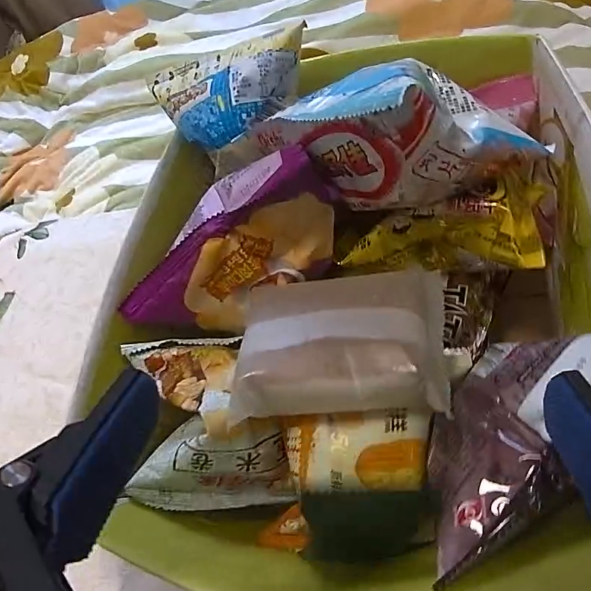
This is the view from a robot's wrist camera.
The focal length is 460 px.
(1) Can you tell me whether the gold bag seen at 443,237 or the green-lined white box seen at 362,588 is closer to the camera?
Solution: The nearer one is the green-lined white box.
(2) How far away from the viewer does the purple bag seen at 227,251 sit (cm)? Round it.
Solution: Depth: 23 centimetres.
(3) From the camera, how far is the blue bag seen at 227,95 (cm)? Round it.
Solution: It's roughly 26 centimetres from the lens.
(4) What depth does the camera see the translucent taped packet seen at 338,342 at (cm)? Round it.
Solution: Looks like 19 centimetres.
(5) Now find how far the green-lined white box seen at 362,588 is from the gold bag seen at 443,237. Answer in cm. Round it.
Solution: Straight line: 17 centimetres.
